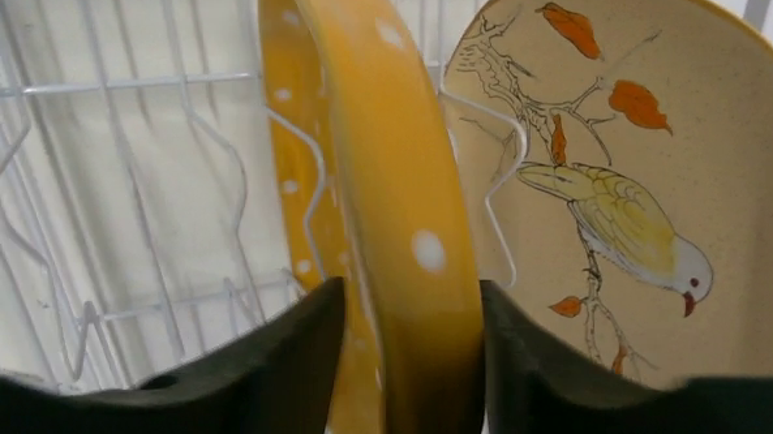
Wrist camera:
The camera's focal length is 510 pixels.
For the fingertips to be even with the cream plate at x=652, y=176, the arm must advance 0.050m.
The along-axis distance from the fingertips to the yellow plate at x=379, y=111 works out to 0.013m.
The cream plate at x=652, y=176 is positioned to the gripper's right.
